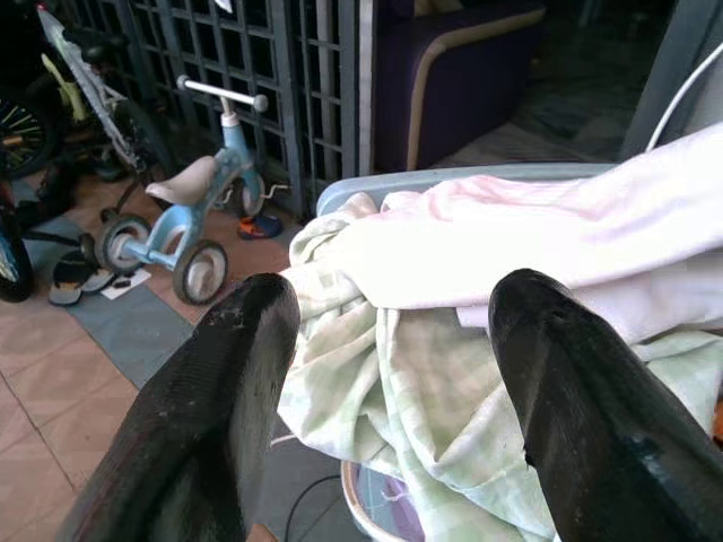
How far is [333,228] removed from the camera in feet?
1.364

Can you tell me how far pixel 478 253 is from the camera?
275 millimetres

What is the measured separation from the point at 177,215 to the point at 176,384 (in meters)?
1.200

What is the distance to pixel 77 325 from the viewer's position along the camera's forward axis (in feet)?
3.652

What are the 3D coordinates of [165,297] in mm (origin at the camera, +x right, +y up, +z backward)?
(-522, -78, -1182)

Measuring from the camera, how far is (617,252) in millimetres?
236

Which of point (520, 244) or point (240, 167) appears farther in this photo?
point (240, 167)

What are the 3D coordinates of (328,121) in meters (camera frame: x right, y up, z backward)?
(-0.102, 0.396, -1.235)

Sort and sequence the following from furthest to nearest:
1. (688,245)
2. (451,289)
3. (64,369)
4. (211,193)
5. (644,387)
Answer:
1. (211,193)
2. (64,369)
3. (451,289)
4. (688,245)
5. (644,387)

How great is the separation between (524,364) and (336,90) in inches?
47.53

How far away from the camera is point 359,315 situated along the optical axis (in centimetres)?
29.6

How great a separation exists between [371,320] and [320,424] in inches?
2.82

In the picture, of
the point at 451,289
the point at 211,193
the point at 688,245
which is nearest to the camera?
the point at 688,245

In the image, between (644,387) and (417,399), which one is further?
(417,399)

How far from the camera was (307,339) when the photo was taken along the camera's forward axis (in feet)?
0.967

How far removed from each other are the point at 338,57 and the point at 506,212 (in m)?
1.011

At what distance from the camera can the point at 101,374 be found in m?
1.018

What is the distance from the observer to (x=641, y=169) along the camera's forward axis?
0.824 feet

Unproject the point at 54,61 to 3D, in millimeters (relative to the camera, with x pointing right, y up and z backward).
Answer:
(-1040, 688, -1514)

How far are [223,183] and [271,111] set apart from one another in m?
0.255

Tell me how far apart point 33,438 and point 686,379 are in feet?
3.686

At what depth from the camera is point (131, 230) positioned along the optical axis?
47.21 inches

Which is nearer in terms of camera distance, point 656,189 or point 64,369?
point 656,189
